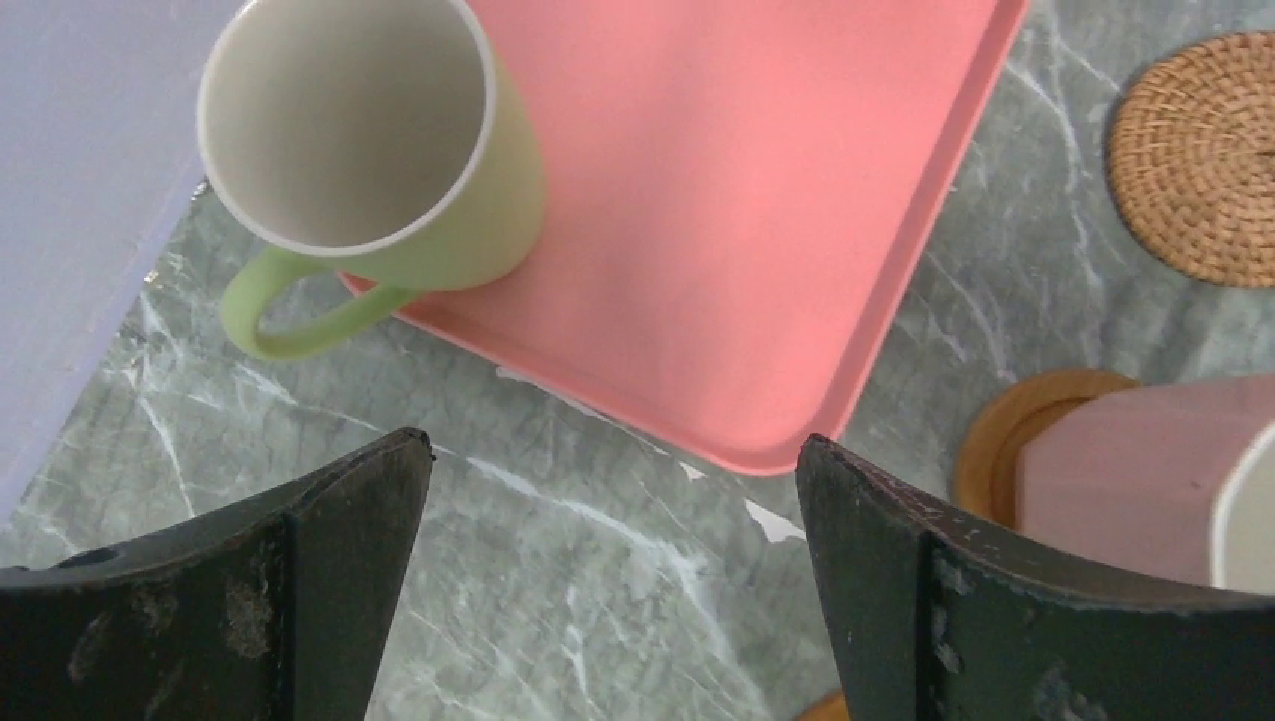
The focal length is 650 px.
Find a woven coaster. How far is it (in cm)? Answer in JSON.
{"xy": [1193, 131], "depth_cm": 24.0}
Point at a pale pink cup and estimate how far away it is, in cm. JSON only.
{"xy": [1149, 472], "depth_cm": 15.3}
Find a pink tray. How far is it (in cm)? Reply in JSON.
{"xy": [755, 123], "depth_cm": 25.9}
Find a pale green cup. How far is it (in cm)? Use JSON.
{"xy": [302, 104], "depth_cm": 17.7}
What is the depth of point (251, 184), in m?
0.168
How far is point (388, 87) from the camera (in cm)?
19.2
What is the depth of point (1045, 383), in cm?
23.9
